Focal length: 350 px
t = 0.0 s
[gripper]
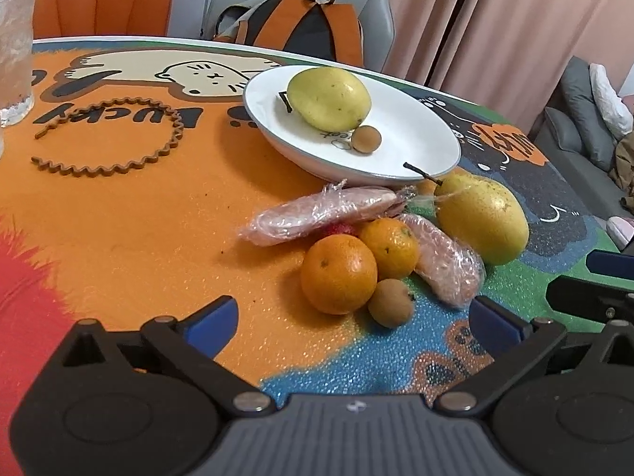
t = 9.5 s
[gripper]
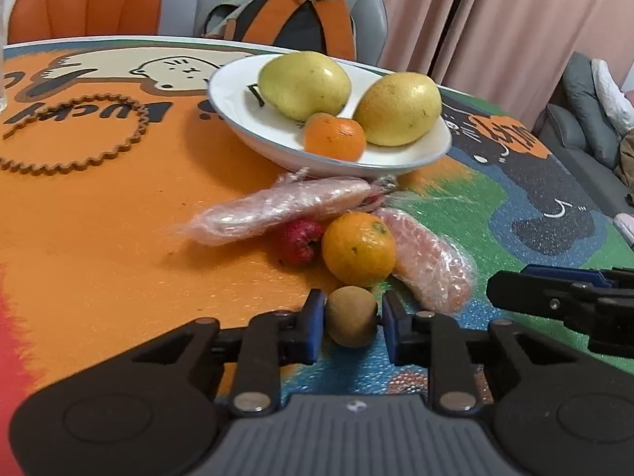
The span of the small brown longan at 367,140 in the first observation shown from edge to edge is 3 cm.
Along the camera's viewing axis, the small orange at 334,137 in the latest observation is 23 cm out.
